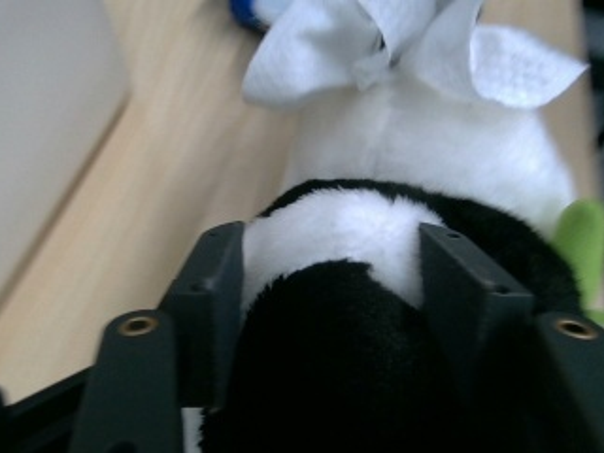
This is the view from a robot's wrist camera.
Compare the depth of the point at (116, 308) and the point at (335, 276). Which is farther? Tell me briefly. The point at (116, 308) is the farther one.
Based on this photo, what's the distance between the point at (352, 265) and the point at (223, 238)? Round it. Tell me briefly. Roughly 3 centimeters in a straight line.
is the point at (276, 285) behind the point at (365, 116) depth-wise No.
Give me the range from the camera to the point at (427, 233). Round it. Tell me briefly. Roughly 10 centimeters.
